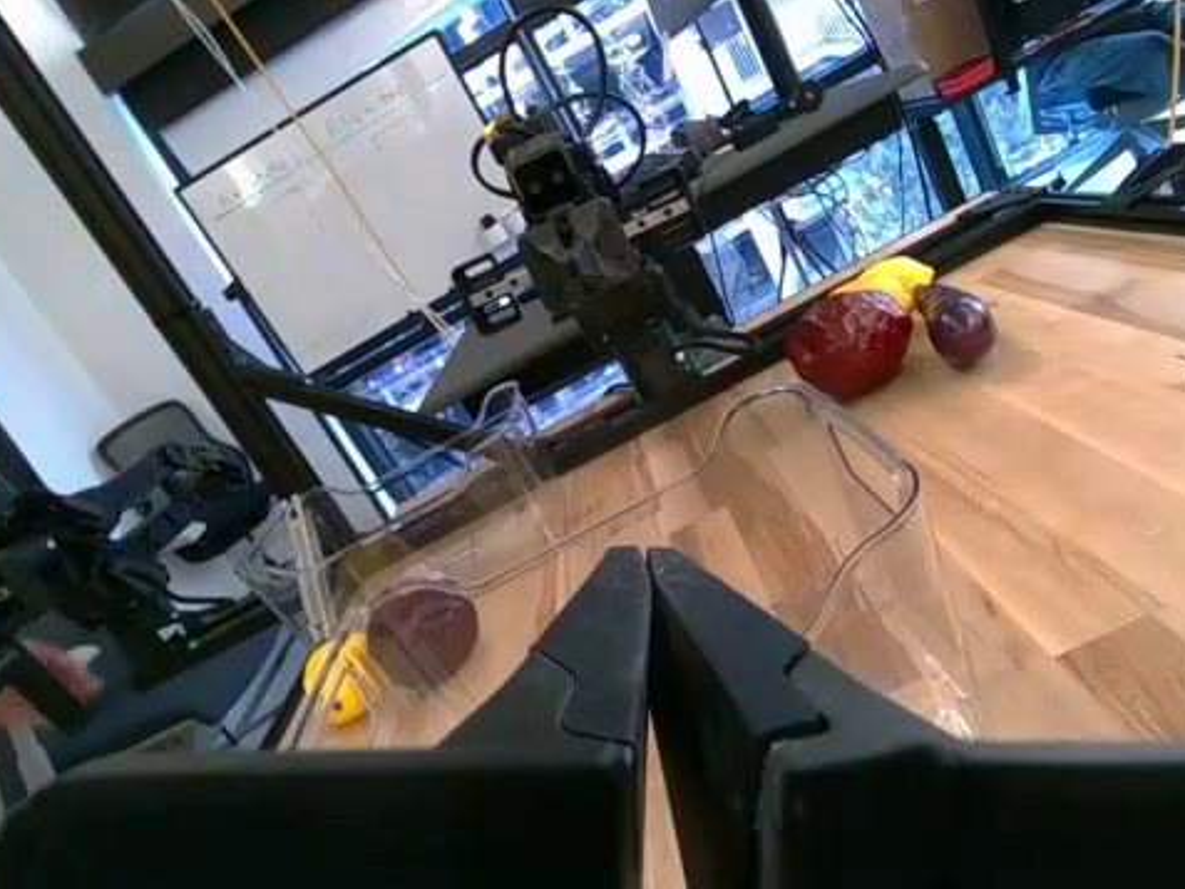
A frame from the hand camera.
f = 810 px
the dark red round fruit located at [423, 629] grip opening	2.7 inches
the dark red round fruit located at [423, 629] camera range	20.6 inches
